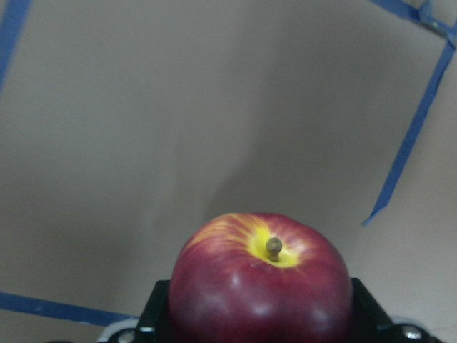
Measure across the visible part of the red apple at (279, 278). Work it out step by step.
Actual size ≈ 7.3 cm
Edge pixels: (171, 278), (349, 278)
Size in the image = 349 - 171 = 178 px
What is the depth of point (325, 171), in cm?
21.6
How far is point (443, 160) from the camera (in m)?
0.24
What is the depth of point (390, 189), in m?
0.23
